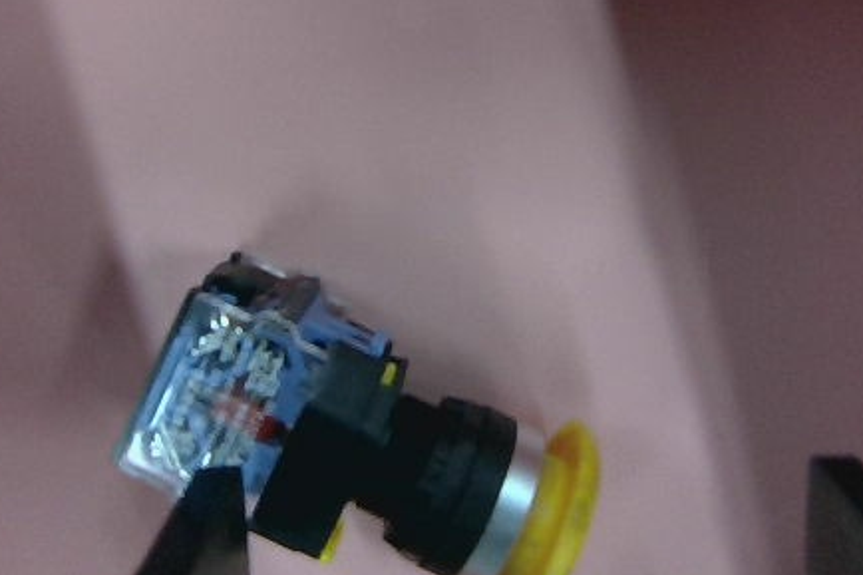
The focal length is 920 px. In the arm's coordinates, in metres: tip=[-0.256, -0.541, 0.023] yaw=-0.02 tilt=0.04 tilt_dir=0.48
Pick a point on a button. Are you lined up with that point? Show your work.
Button: at (368, 448)
Spot straight below the gripper: (519, 482)
Gap right in the image: about -0.025 m
Gap up in the image: about 0.010 m
Image right, in the arm's axes = (cos(yaw), sin(yaw)) = (cos(-0.02), sin(-0.02)) = (1.000, -0.020)
Image up, in the arm's axes = (-sin(yaw), cos(yaw)) = (0.020, 1.000)
Move = gap right * image right + gap up * image up = -0.025 * (1.000, -0.020) + 0.010 * (0.020, 1.000) = (-0.025, 0.011) m
New position = tip + move = (-0.256, -0.541) + (-0.025, 0.011) = (-0.281, -0.530) m
Length of the move = sqrt((-0.025)^2 + 0.011^2) = 0.027 m
Lined up (within 0.02 m)? 0.027 >= 0.02, so no
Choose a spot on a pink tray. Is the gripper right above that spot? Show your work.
Pink tray: at (309, 8)
Spot straight below the gripper: (519, 482)
Gap right in the image: about -0.036 m
Gap up in the image: about 0.084 m
Image right, in the arm's axes = (cos(yaw), sin(yaw)) = (cos(-0.02), sin(-0.02)) = (1.000, -0.020)
Image up, in the arm's axes = (-sin(yaw), cos(yaw)) = (0.020, 1.000)
Move = gap right * image right + gap up * image up = -0.036 * (1.000, -0.020) + 0.084 * (0.020, 1.000) = (-0.034, 0.085) m
New position = tip + move = (-0.256, -0.541) + (-0.034, 0.085) = (-0.290, -0.456) m
Length of the move = sqrt((-0.034)^2 + 0.085^2) = 0.092 m
Lined up (within 0.02 m)? 0.092 >= 0.02, so no
